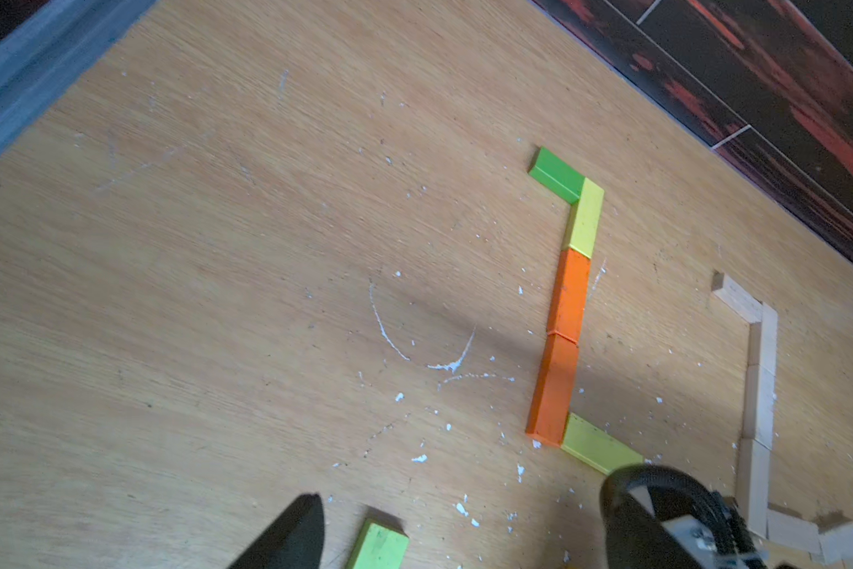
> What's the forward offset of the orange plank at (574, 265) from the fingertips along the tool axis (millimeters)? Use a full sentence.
The forward distance from the fingertips along the gripper's axis to the orange plank at (574, 265) is 287 mm.
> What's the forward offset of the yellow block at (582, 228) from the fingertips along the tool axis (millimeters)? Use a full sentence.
The forward distance from the fingertips along the gripper's axis to the yellow block at (582, 228) is 320 mm.
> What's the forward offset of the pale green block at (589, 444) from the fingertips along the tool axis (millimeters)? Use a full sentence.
The forward distance from the fingertips along the gripper's axis to the pale green block at (589, 444) is 180 mm.
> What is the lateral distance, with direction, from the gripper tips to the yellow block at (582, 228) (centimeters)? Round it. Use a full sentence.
The lateral shift required before the jaws line up with the yellow block at (582, 228) is 13 cm right.
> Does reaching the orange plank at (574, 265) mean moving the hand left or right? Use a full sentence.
Compared with the jaws, the orange plank at (574, 265) is off to the right.
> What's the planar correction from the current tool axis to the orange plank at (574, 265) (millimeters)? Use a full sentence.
In the gripper's own frame, pointing the fingers straight at the orange plank at (574, 265) calls for a shift of 119 mm right and 50 mm down.
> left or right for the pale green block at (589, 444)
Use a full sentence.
The lateral correction needed for the pale green block at (589, 444) is to the right.
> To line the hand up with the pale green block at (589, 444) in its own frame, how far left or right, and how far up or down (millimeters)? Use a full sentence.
To center the pale green block at (589, 444) on the tool axis, the gripper moves 118 mm right and 168 mm down.
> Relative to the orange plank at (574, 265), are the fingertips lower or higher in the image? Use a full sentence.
In the image, the fingertips appear lower than the orange plank at (574, 265).
